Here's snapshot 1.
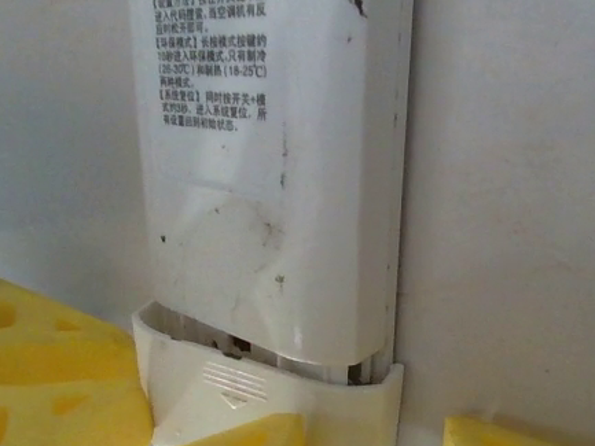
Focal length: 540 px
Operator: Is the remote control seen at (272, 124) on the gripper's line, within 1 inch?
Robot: No
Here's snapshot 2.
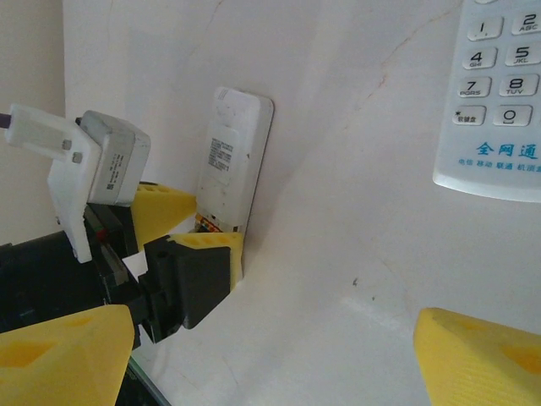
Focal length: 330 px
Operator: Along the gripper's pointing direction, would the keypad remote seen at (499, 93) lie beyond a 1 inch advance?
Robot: Yes
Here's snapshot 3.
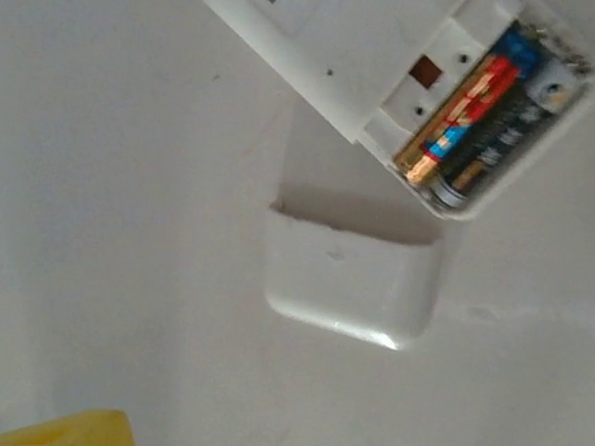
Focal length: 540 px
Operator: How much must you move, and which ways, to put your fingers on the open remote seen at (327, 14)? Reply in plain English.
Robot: You'd move 0.4 inches left, 2.5 inches up and 2.8 inches forward.
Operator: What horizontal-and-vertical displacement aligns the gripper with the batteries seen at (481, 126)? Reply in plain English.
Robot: You'd go 1.0 inches right and 1.6 inches up.
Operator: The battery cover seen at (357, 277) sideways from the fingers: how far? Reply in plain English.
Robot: Best guess: 0.2 inches left.
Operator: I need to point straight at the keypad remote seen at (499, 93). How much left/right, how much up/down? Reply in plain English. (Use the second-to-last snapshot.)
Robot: Move 3.2 inches right and 2.1 inches up.
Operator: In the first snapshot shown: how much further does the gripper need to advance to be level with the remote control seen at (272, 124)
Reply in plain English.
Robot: Roughly 0.4 inches ahead of the tips.
